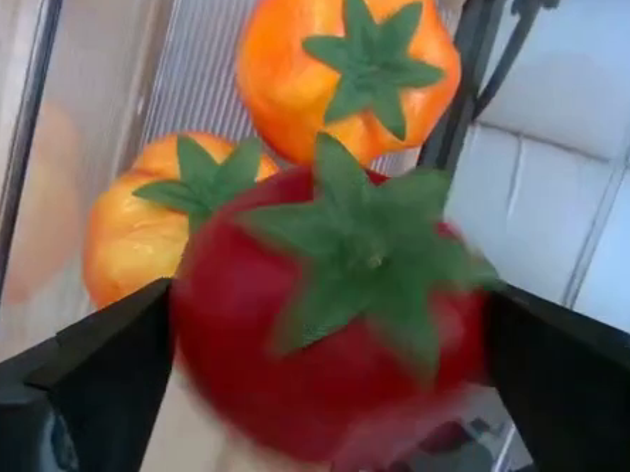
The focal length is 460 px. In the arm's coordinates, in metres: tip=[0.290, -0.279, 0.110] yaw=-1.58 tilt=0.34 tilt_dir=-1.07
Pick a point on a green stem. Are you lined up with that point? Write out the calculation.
Green stem: at (329, 318)
Where the gripper would land: (326, 301)
Gap right in the picture ≈ -0.013 m
Gap up in the picture ≈ 0.011 m (measured parallel to the ground, though from here the point appears below the landing spot)
Picture right, in the arm's axes = (cos(yaw), sin(yaw)) = (cos(-1.58), sin(-1.58)) = (-0.009, -1.000)
Picture up, in the arm's axes = (-sin(yaw), cos(yaw)) = (1.000, -0.009)
Move = gap right × picture right + gap up × picture up = -0.013 × (-0.009, -1.000) + 0.011 × (1.000, -0.009) = (0.011, 0.013) m
New position = tip + move = (0.290, -0.279) + (0.011, 0.013) = (0.301, -0.266) m
Length of the move = √(0.011² + 0.013²) = 0.017 m
Lined up (within 0.02 m)? 0.017 < 0.02, so yes
